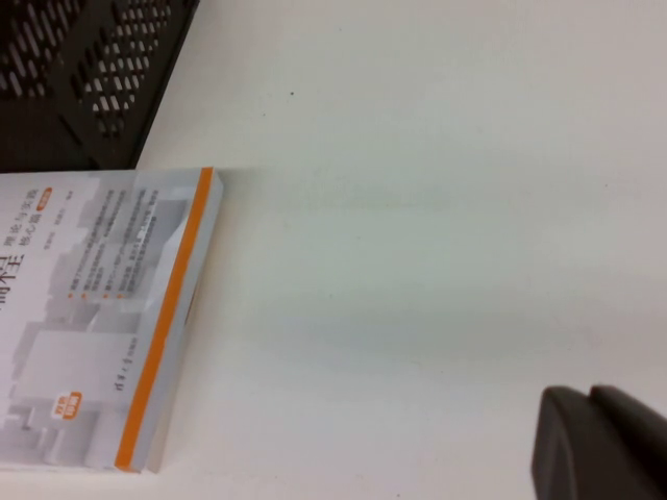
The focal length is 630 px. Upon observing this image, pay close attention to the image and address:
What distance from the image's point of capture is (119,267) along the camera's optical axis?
0.375 m

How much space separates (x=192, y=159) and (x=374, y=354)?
205 millimetres

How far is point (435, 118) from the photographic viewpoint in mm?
434

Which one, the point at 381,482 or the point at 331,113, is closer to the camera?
the point at 381,482

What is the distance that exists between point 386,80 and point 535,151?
4.93 inches

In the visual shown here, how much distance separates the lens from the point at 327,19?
518 millimetres

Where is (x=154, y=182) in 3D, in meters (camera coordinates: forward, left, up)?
(0.408, 0.114, 0.052)

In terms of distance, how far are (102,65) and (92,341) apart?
7.65 inches

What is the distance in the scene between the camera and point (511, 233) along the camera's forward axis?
14.61 inches

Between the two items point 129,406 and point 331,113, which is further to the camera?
point 331,113

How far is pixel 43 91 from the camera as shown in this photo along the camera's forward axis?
0.381 metres

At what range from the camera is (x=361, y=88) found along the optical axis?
0.465 meters

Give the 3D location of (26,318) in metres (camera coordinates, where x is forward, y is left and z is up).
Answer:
(0.366, 0.175, -0.031)

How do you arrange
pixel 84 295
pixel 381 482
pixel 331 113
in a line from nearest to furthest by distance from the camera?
pixel 381 482 → pixel 84 295 → pixel 331 113

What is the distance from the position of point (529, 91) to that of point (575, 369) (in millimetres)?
206

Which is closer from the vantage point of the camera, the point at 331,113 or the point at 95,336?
the point at 95,336

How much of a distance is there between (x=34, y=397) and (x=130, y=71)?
24.2 centimetres

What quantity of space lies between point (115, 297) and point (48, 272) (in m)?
0.052

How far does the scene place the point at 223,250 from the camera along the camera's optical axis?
0.400 metres

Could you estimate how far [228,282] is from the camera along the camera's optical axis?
1.261ft

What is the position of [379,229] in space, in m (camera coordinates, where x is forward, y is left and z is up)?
(0.388, -0.030, 0.021)

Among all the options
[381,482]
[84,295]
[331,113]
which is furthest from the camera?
[331,113]

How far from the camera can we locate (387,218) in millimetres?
392
